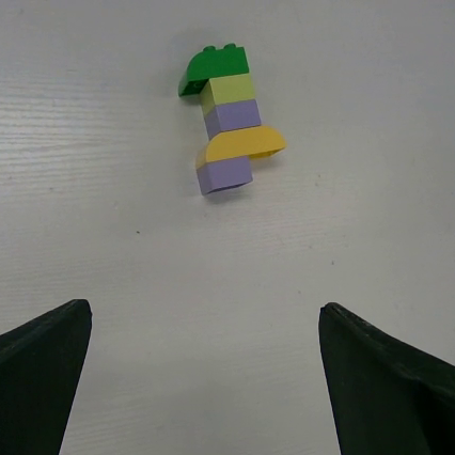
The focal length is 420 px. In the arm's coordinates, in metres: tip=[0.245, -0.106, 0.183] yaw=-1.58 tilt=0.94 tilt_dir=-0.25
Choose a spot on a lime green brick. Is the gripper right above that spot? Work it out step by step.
Lime green brick: at (224, 90)
Going straight down, the gripper lands at: (140, 290)
Offset right in the picture: about 0.053 m
Offset up in the picture: about 0.140 m
Picture right, in the arm's axes = (cos(yaw), sin(yaw)) = (cos(-1.58), sin(-1.58)) = (-0.009, -1.000)
Picture up, in the arm's axes = (-sin(yaw), cos(yaw)) = (1.000, -0.009)
Move = offset right * picture right + offset up * picture up = 0.053 * (-0.009, -1.000) + 0.140 * (1.000, -0.009) = (0.140, -0.054) m
New position = tip + move = (0.245, -0.106) + (0.140, -0.054) = (0.385, -0.160) m
Distance to move = sqrt(0.140^2 + (-0.054)^2) = 0.150 m
Lined up (within 0.02 m)? 0.150 >= 0.02, so no
